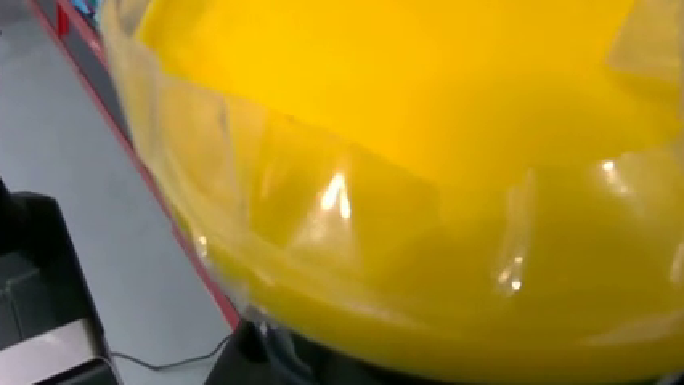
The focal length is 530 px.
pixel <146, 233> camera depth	156 centimetres.
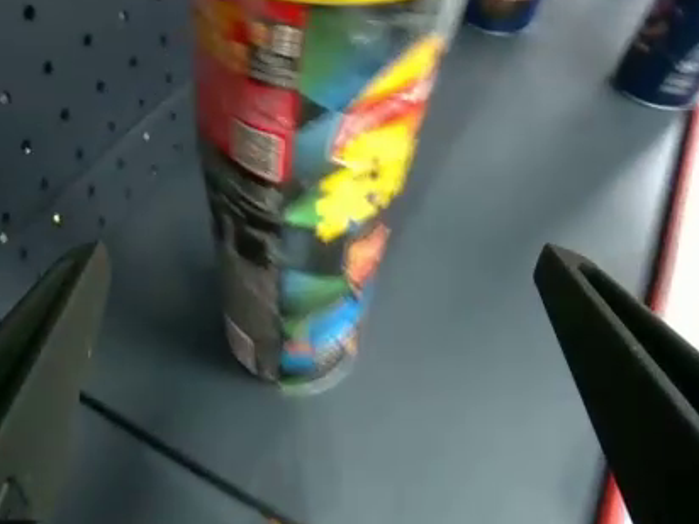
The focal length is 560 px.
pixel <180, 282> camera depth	31 centimetres.
